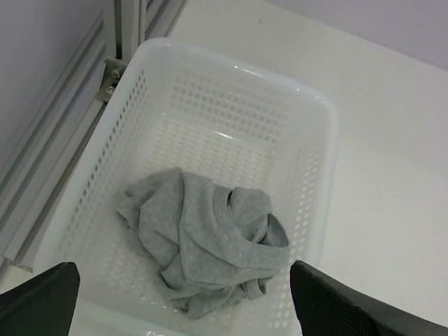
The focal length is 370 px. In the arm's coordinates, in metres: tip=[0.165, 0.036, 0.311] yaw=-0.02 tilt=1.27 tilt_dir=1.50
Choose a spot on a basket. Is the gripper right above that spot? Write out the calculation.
Basket: pixel (314, 120)
Spot straight below the gripper: (149, 328)
Gap right in the image ≈ 0.201 m
Gap up in the image ≈ 0.263 m
Image right, in the arm's axes = (cos(yaw), sin(yaw)) = (cos(-0.02), sin(-0.02)) = (1.000, -0.020)
Image up, in the arm's axes = (-sin(yaw), cos(yaw)) = (0.020, 1.000)
Move = gap right · image right + gap up · image up = 0.201 · (1.000, -0.020) + 0.263 · (0.020, 1.000) = (0.206, 0.259) m
Target = tip + move = (0.165, 0.036) + (0.206, 0.259) = (0.371, 0.295) m
Length of the move = √(0.206² + 0.259²) = 0.331 m
Lined up (within 0.02 m)? 0.331 ≥ 0.02, so no
